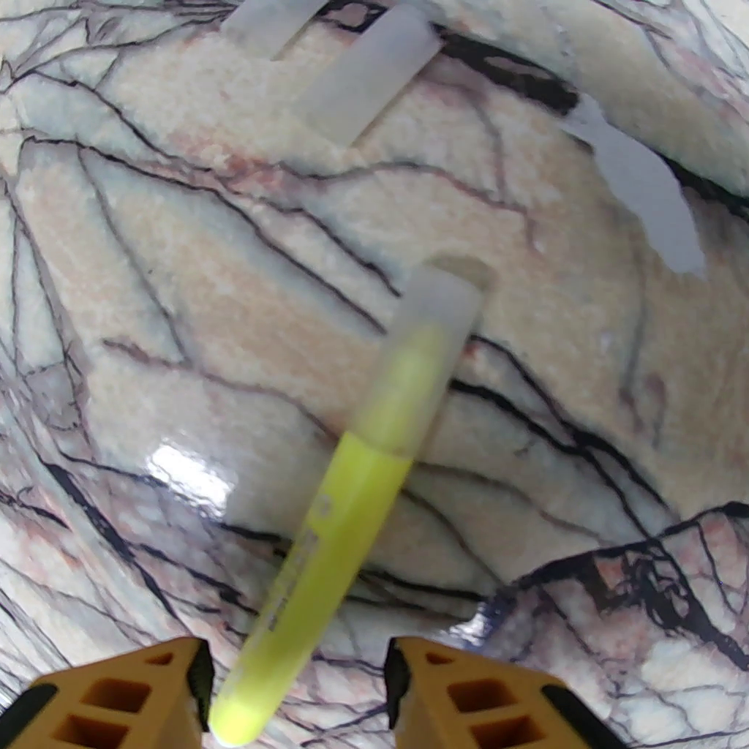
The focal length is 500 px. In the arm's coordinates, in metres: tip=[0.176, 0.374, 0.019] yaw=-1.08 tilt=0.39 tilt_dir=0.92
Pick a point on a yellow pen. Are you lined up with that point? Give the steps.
Yellow pen: at (349, 497)
Spot straight below the gripper: (317, 605)
Error right in the image ≈ 0.006 m
Error up in the image ≈ 0.025 m
Image right, in the arm's axes = (cos(yaw), sin(yaw)) = (cos(-1.08), sin(-1.08)) = (0.471, -0.882)
Image up, in the arm's axes = (-sin(yaw), cos(yaw)) = (0.882, 0.471)
Move = error right * image right + error up * image up = 0.006 * (0.471, -0.882) + 0.025 * (0.882, 0.471) = (0.025, 0.006) m
Goal = tip + move = (0.176, 0.374) + (0.025, 0.006) = (0.201, 0.380) m
Distance to move = sqrt(0.025^2 + 0.006^2) = 0.026 m
Lined up (within 0.02 m)? 0.026 >= 0.02, so no
